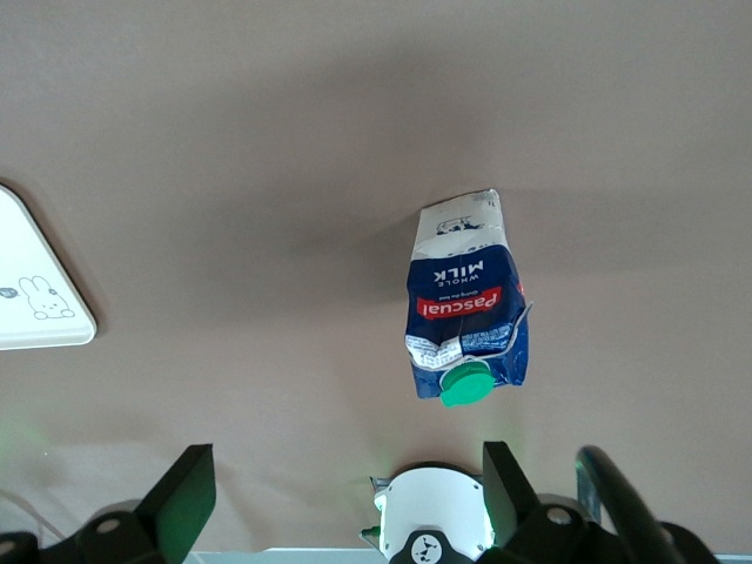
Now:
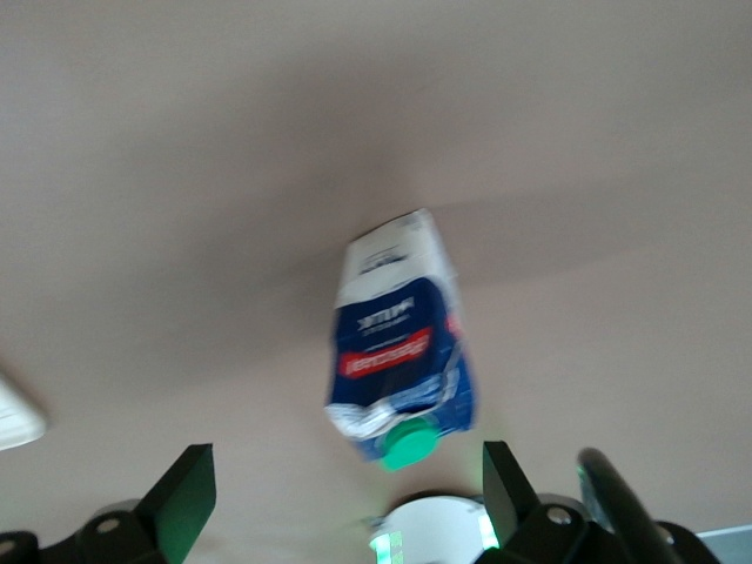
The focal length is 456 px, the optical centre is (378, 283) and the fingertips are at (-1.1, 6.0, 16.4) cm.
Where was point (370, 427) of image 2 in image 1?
[440, 361]
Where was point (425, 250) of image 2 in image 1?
[498, 224]
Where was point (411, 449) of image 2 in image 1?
[470, 389]
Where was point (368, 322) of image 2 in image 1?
[443, 275]
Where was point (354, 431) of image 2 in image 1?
[423, 363]
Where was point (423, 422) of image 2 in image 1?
[485, 367]
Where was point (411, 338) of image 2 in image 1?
[482, 294]
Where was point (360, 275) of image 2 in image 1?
[435, 236]
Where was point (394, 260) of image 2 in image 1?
[468, 227]
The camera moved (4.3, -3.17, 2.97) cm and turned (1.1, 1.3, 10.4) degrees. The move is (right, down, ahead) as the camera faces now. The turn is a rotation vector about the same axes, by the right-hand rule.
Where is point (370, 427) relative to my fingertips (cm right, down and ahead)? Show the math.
Match in image 1: (440, 361)
Lens distortion: small
With the camera's turn undone = (440, 361) rotated by (-1.1, -1.3, -10.4) degrees = (444, 358)
Shift in x = 444 - 370 = 74 px
Pixels from centre = 444 - 378 = 66 px
Depth = (focal length × move right - pixels from centre × move ahead) / shift = (456 × 4.3 - 66 × 2.97) / 74 = (1960.8 - 196.02) / 74 = 1764.78 / 74 = 23.8 cm
Right of the camera = (x - centre x) × depth / focal length = (370 - 378) × 23.8 / 456 = -0.4 cm
Down from the camera = (y - centre y) × depth / focal length = (427 - 283) × 23.8 / 456 = 7.5 cm
Offset = (right, down, depth) - fingertips = (-0.4, 7.5, 23.8) - (-1.1, 6.0, 16.4) = (0.7, 1.5, 7.4) cm
If I closed now, would that point be between the fingertips? no
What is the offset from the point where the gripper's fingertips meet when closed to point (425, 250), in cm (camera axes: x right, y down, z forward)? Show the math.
Match in image 1: (498, 224)
Lens distortion: small
With the camera's turn undone = (498, 224) rotated by (-1.1, -1.3, -10.4) degrees = (475, 214)
Shift in x = 475 - 425 = 50 px
Pixels from centre = 475 - 378 = 97 px
Depth = (focal length × move right - pixels from centre × move ahead) / shift = (456 × 4.3 - 97 × 2.97) / 50 = (1960.8 - 288.09) / 50 = 1672.71 / 50 = 33.5 cm
Right of the camera = (x - centre x) × depth / focal length = (425 - 378) × 33.5 / 456 = 3.5 cm
Down from the camera = (y - centre y) × depth / focal length = (250 - 283) × 33.5 / 456 = -2.4 cm
Offset = (right, down, depth) - fingertips = (3.5, -2.4, 33.5) - (-1.1, 6.0, 16.4) = (4.6, -8.4, 17.1) cm
If I closed now, would that point be between the fingertips? no
